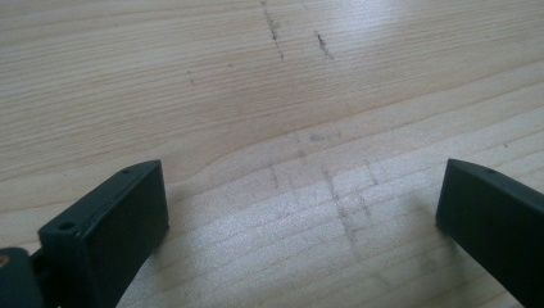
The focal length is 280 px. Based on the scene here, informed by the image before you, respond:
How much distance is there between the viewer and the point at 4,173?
0.348ft

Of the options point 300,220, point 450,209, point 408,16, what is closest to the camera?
point 450,209

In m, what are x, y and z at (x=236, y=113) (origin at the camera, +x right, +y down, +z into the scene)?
(-0.015, -0.017, 0.117)

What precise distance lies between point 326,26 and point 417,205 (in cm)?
9.5

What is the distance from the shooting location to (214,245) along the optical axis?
9.4cm

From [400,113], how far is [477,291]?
0.224ft

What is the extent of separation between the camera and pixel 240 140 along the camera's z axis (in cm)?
11.2

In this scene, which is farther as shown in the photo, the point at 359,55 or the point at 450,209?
the point at 359,55

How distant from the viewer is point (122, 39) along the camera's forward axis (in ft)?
0.447

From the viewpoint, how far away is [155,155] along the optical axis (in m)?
0.109

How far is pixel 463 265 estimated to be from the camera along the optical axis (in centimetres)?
9.1

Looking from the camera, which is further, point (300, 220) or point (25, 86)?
point (25, 86)

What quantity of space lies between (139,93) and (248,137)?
54mm

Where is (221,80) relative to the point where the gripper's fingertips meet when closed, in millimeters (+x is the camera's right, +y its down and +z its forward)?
(-33, -40, 11)

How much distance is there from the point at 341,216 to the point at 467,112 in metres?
0.073

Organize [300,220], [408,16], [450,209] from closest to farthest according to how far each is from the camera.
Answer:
[450,209], [300,220], [408,16]

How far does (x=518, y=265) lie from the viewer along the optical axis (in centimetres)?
5.8

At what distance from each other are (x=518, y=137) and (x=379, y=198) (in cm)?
6.5

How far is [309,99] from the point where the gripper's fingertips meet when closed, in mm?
32

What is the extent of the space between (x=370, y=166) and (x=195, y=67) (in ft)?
0.289

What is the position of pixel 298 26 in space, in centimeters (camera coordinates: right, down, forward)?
(1.3, -6.4, 13.9)

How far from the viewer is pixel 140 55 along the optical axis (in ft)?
0.432

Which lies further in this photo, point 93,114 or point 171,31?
point 171,31

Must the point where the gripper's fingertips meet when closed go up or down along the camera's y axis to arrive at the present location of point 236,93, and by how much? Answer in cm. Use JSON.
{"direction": "up", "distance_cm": 3.4}

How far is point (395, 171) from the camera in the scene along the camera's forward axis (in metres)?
0.106

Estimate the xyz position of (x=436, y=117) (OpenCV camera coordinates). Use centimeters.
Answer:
(6.9, -1.5, 11.6)

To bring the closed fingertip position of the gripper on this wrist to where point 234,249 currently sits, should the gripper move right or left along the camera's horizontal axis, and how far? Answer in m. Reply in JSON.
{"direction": "left", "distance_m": 0.023}
